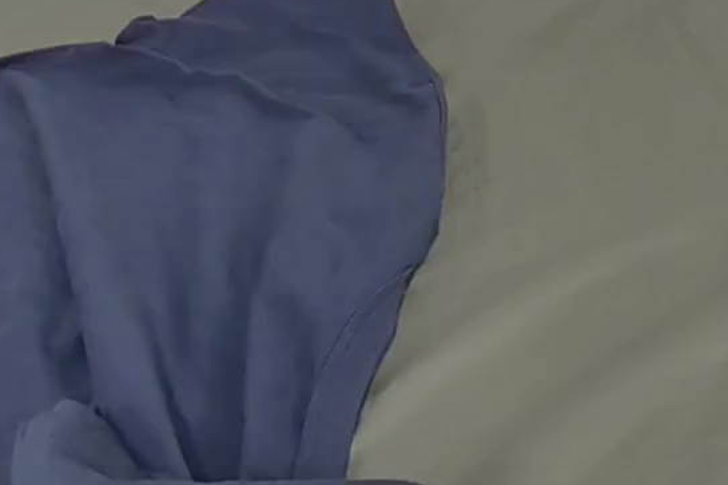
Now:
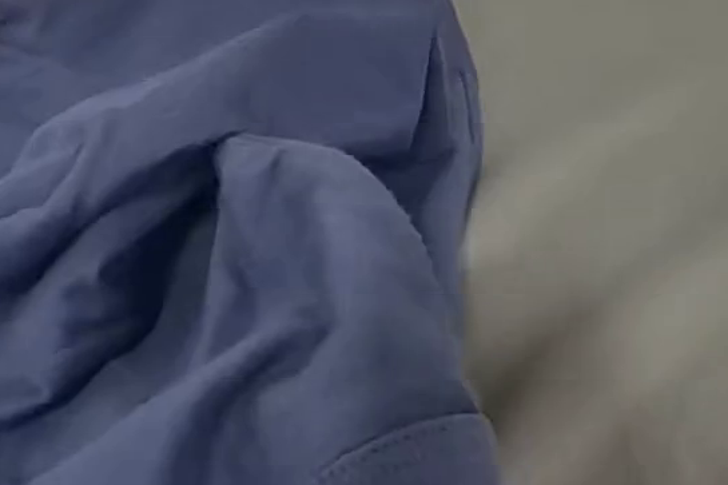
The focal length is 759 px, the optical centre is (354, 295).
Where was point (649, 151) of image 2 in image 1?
[601, 291]
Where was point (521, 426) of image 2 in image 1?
[508, 470]
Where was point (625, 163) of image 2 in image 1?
[583, 299]
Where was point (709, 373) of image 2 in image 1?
[643, 440]
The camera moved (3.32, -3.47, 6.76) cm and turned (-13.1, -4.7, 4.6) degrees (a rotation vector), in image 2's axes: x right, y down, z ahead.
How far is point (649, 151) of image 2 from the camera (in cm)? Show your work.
In image 1: (601, 291)
Lens distortion: too large to triangulate
Depth by eye ≈ 22.1 cm
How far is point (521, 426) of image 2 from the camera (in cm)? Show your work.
In image 1: (508, 470)
Lens distortion: small
Corrected for the turn = (508, 470) rotated by (13.1, 4.7, -4.6) degrees = (576, 280)
Shift in y = 280 - 426 = -146 px
Pixels from centre = 280 - 295 = -15 px
Depth = (focal length * move down - pixels from centre * move ahead) / shift = (759 * (-3.47) - (-15) * 6.76) / (-146) = (-2633.73 - (-101.4)) / (-146) = -2532.33 / (-146) = 17.3 cm
